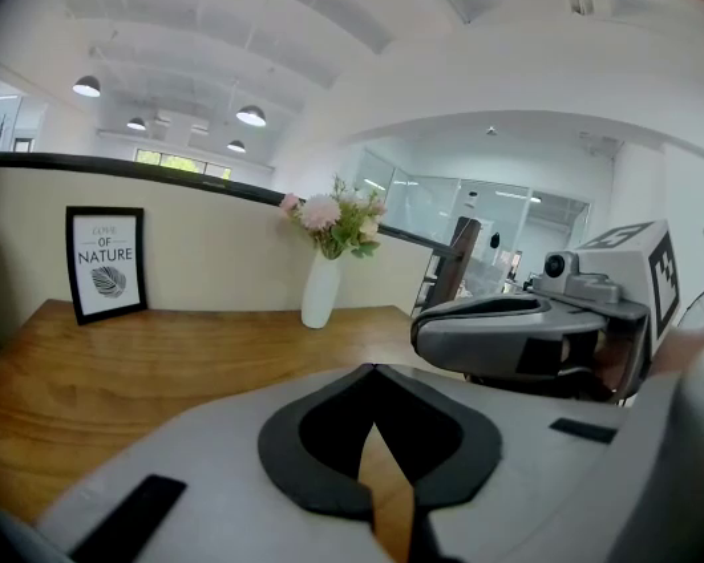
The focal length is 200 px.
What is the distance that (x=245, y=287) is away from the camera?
1.482 feet

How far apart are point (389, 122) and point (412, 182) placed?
2088 mm

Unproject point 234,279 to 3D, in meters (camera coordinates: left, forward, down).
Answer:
(0.271, 0.433, -0.002)

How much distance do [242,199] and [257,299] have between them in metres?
0.234

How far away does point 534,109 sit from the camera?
749 mm

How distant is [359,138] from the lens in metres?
2.523

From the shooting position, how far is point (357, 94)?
2262mm

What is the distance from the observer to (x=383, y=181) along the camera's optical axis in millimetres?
3641

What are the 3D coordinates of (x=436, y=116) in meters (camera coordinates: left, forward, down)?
(-0.759, 1.408, -1.543)

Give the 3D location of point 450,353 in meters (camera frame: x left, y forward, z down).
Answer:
(-0.049, 0.090, 0.037)

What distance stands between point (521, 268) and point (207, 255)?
479.7 cm

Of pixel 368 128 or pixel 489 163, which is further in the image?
pixel 489 163

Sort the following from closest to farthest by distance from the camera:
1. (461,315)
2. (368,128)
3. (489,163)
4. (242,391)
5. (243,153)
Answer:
(461,315), (242,391), (368,128), (489,163), (243,153)

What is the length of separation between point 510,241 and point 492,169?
1.215 metres

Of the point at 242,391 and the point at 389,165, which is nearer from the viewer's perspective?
the point at 242,391

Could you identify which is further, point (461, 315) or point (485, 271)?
point (485, 271)

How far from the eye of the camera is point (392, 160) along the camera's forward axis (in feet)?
11.173

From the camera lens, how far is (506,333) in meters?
0.076

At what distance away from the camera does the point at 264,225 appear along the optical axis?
0.439 meters

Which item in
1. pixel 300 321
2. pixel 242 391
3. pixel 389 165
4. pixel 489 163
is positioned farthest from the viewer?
pixel 389 165

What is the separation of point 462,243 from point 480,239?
6.623 ft

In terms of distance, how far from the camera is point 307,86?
281.8 centimetres

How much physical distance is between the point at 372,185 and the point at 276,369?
386.0 centimetres
